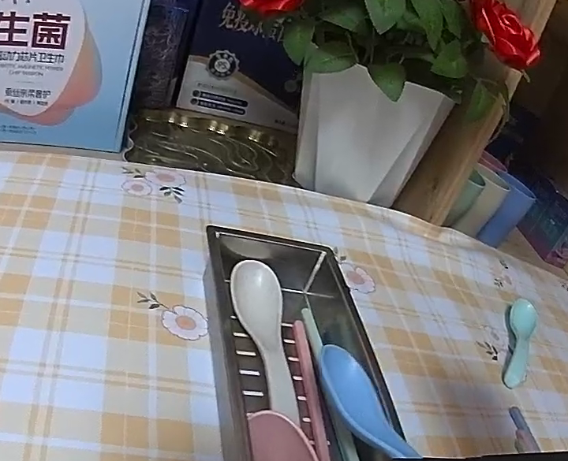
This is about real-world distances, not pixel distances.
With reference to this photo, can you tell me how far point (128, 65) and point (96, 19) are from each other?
0.063 metres

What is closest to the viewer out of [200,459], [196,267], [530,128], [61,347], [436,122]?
[200,459]

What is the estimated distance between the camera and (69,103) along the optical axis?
1.586 ft

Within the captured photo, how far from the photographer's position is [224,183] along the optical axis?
1.603 ft

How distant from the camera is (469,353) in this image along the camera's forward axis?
0.405 meters

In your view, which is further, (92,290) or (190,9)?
(190,9)

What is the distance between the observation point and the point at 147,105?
64.5cm

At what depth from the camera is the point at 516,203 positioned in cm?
66.7

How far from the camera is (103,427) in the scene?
0.219 meters

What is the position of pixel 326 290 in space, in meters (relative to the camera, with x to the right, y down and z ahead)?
(0.030, 0.042, 0.345)

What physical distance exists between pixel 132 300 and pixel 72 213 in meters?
0.111

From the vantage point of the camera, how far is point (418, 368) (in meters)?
0.357

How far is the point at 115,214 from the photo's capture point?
38.2 centimetres

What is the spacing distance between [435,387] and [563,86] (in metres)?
0.820

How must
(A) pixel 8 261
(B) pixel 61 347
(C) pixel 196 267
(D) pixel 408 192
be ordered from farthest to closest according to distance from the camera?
(D) pixel 408 192 > (C) pixel 196 267 > (A) pixel 8 261 > (B) pixel 61 347

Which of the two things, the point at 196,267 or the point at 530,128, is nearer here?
the point at 196,267

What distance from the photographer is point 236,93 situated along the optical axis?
711 millimetres

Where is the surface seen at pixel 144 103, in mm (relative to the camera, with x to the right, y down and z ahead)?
(-183, -182, 640)

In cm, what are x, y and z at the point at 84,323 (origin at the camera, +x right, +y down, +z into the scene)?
(-12.1, 5.4, 27.3)

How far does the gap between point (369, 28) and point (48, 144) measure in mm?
359

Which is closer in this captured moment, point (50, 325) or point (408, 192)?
point (50, 325)

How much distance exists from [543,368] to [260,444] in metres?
0.359

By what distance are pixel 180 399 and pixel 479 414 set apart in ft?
0.777
